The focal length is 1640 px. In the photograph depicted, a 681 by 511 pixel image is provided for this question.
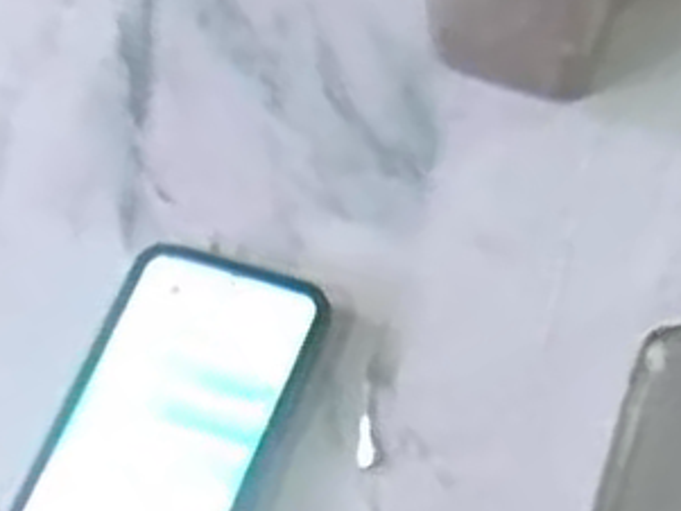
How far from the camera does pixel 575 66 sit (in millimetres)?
691

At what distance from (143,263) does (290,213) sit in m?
0.063

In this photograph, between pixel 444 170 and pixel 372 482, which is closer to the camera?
pixel 372 482

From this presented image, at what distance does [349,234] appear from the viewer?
0.672m

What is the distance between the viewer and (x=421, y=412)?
624 mm

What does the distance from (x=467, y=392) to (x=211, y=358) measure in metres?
0.098

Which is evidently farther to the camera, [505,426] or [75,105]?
[75,105]

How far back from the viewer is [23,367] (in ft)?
2.134

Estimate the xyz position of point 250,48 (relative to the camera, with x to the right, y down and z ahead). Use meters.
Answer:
(-0.039, -0.090, 0.723)

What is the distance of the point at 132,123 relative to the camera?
70.8cm

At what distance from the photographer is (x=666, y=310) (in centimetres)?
63.6

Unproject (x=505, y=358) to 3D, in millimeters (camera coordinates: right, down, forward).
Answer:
(64, 40, 634)

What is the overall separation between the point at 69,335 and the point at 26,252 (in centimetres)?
4.7

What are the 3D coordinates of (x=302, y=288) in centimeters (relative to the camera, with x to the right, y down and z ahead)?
(-1.5, 1.3, 64.6)

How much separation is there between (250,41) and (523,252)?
15.9 centimetres

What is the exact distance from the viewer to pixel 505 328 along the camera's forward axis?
64.2cm

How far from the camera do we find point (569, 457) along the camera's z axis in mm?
609

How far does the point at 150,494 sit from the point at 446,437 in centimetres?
11.1

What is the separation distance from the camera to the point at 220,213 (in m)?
0.681

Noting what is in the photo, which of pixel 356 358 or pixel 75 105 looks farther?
pixel 75 105

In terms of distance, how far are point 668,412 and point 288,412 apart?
0.470 feet
